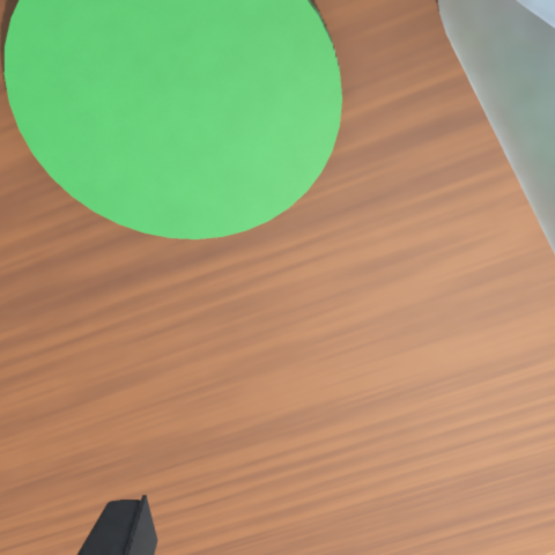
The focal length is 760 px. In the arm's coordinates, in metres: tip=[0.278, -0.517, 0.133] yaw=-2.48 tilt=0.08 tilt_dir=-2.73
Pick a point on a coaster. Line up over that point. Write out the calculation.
Coaster: pixel (176, 106)
Going straight down, the gripper lands at: (341, 210)
Error right in the image ≈ -0.044 m
Error up in the image ≈ 0.037 m
Image right, in the arm's axes = (cos(yaw), sin(yaw)) = (cos(-2.48), sin(-2.48)) = (-0.789, -0.614)
Image up, in the arm's axes = (-sin(yaw), cos(yaw)) = (0.614, -0.789)
Move = error right × image right + error up × image up = -0.044 × (-0.789, -0.614) + 0.037 × (0.614, -0.789) = (0.057, -0.002) m
Goal = tip + move = (0.278, -0.517) + (0.057, -0.002) = (0.335, -0.519) m
Distance to move = √(0.057² + (-0.002)²) = 0.057 m
Lined up before the move (within 0.02 m)? 0.057 ≥ 0.02, so no
